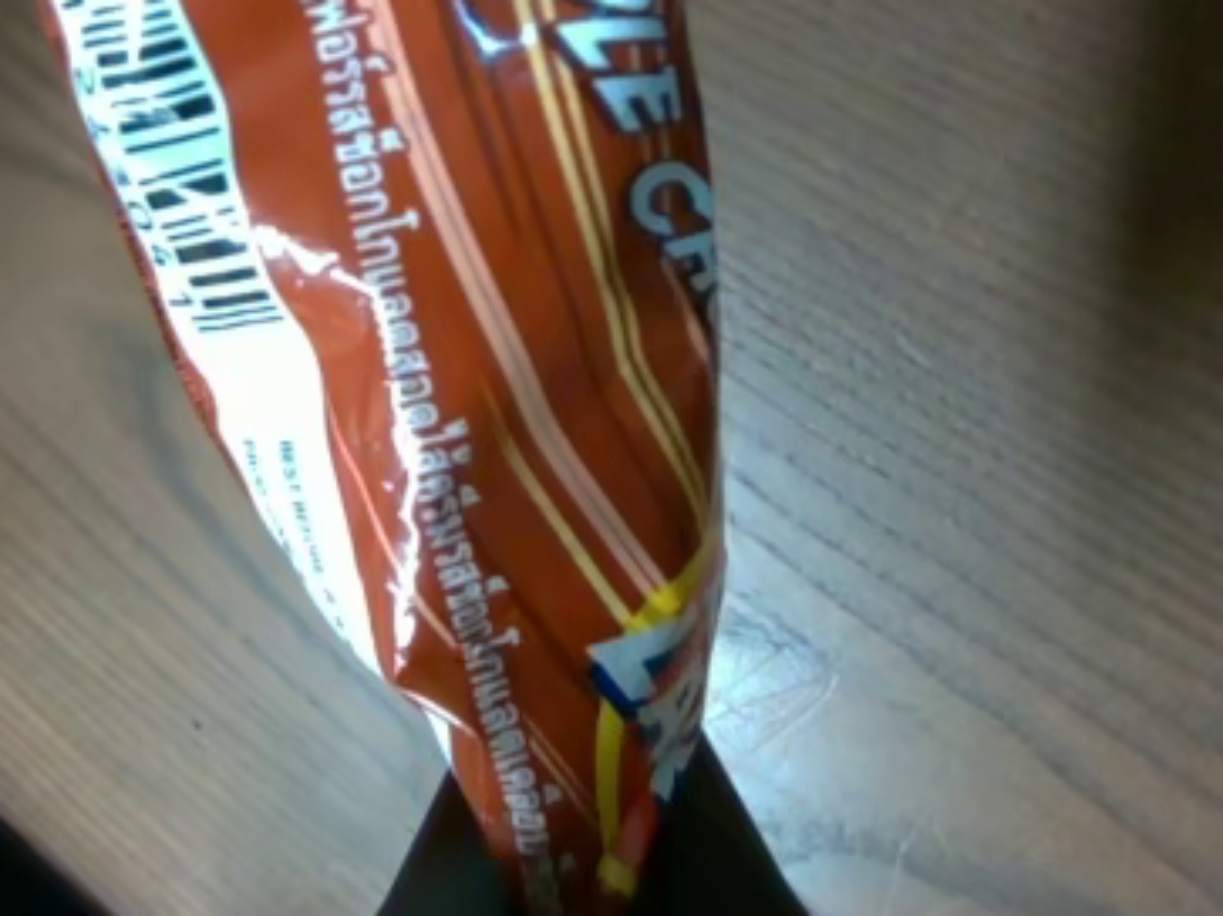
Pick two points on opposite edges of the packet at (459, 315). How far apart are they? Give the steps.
Actual size ≈ 2.7 cm
Edge pixels: (192, 396), (712, 240)
Apparent size = √((712 - 192)² + (396 - 240)²) = 543 px
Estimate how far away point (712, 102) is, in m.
0.212
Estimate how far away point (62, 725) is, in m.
0.317
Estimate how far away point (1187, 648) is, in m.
0.196
